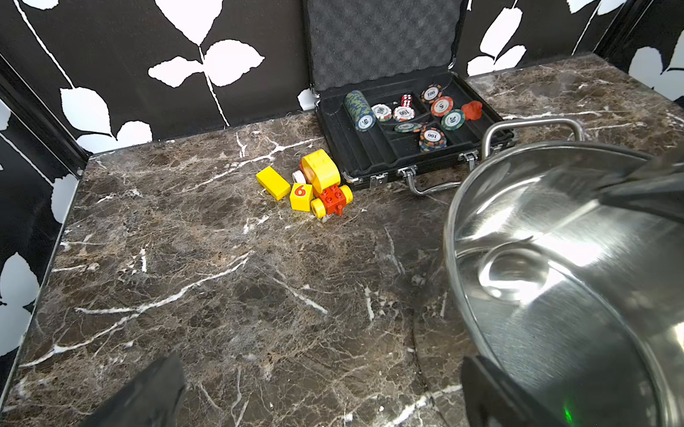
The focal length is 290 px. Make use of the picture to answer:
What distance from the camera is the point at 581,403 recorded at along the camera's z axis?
31.4cm

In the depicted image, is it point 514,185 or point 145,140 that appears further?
point 145,140

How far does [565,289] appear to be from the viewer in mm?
369

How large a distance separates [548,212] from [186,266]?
17.94 inches

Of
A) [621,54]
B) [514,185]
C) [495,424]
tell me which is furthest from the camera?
[621,54]

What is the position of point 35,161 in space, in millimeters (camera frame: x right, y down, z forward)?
(-518, -82, 448)

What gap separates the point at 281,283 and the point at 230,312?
71mm

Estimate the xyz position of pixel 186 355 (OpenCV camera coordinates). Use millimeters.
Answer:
(-183, 155, 330)

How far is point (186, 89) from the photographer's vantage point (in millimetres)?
512

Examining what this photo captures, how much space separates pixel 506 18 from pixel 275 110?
0.509 meters

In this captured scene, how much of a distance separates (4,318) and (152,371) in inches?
19.39

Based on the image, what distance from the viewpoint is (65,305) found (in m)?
0.357

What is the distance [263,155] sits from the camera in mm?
514

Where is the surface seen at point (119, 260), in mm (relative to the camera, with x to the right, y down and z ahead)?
(-321, 63, 395)

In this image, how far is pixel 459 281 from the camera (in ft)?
0.662

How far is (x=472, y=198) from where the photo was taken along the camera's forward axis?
0.280m

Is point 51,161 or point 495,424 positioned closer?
point 495,424

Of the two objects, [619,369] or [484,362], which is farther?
[619,369]

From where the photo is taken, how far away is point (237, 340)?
34.0 cm

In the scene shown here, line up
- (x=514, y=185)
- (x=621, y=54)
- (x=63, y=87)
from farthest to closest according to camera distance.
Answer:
1. (x=621, y=54)
2. (x=63, y=87)
3. (x=514, y=185)

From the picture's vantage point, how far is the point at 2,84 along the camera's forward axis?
39.5 cm

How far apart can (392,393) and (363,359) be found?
41mm

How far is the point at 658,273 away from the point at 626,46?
680 millimetres
